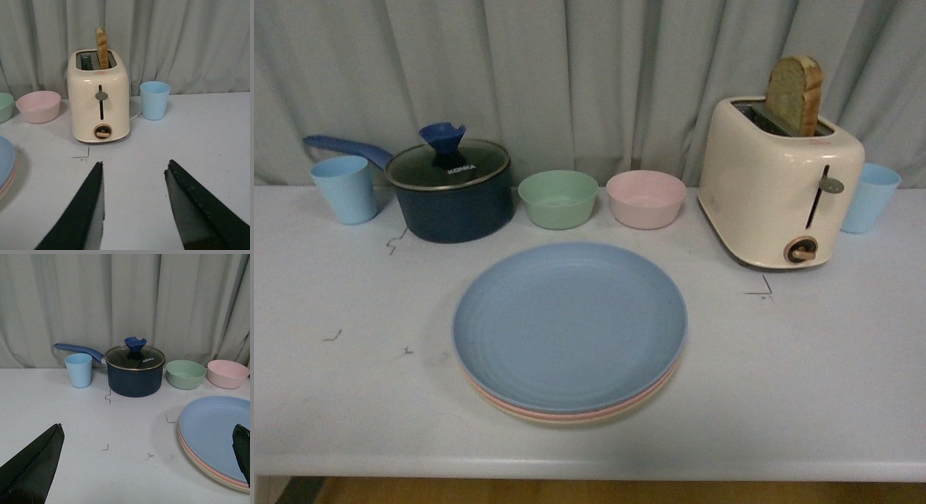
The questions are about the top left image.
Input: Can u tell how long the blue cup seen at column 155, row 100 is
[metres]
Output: 0.107 m.
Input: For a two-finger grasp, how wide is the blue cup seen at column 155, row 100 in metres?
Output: It's about 0.067 m across.
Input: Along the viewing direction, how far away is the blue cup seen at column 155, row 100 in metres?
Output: Its depth is about 0.576 m.
